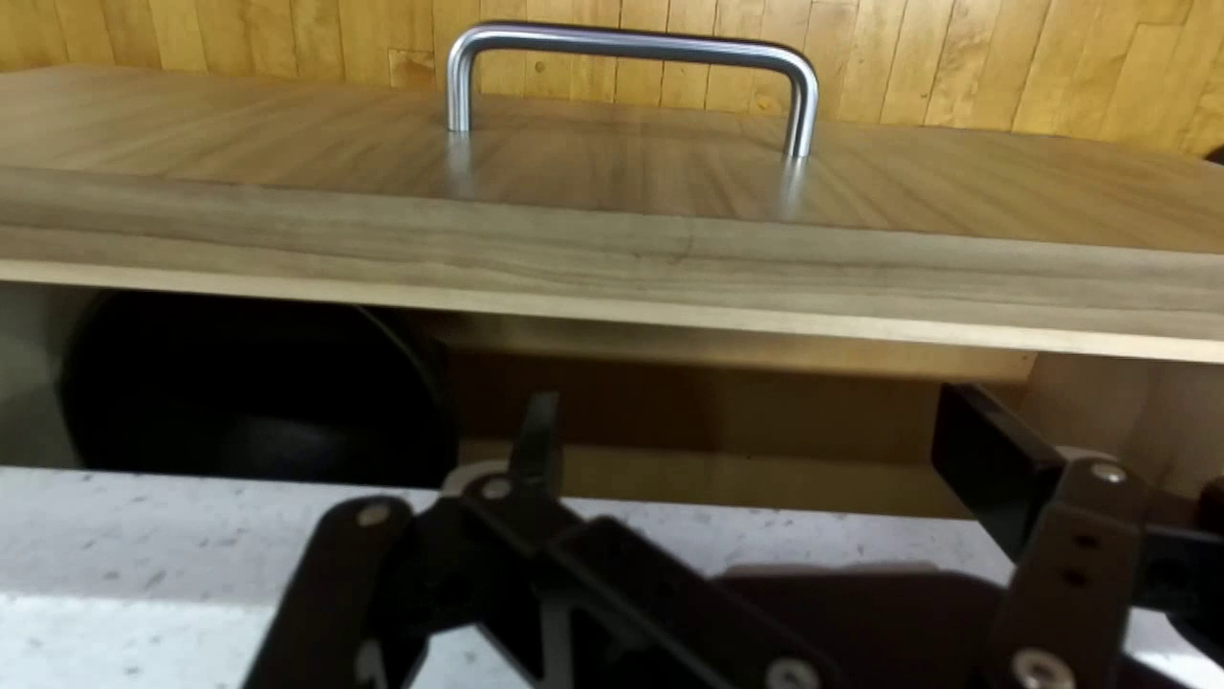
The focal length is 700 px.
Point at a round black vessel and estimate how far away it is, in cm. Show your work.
Pixel: (259, 392)
Opposite edges: (60, 377), (448, 400)
Apparent size = √((448 − 60)² + (400 − 377)²) = 389 px
Physical size ≈ 11.8 cm
Depth = focal length × physical size ÷ apparent size = 700 × 11.8 ÷ 389 = 21.2 cm
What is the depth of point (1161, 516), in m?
0.110
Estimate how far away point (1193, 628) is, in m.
0.110
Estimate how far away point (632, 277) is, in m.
0.149
